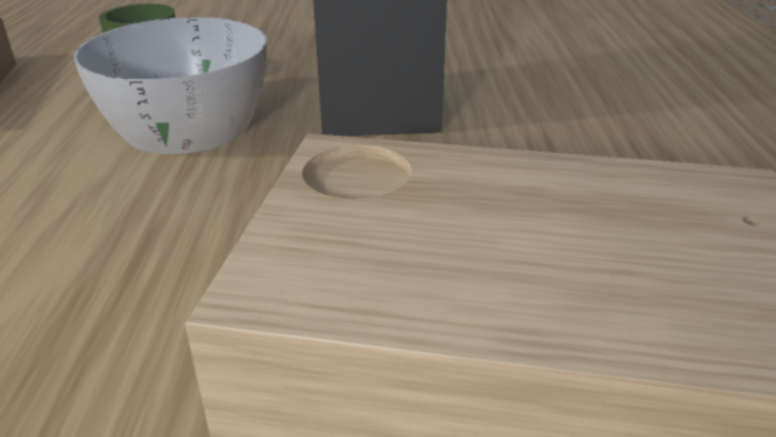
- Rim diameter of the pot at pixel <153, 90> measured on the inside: 123mm
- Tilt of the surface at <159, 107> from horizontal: 78 degrees
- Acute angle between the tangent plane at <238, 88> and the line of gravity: 11 degrees
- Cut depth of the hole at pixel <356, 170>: 6mm
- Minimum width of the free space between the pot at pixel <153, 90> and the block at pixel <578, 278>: 120mm
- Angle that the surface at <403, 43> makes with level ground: 90 degrees
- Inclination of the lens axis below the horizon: 33 degrees
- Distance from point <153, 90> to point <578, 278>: 292mm
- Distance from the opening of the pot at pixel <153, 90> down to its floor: 57mm
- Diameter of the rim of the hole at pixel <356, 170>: 49mm
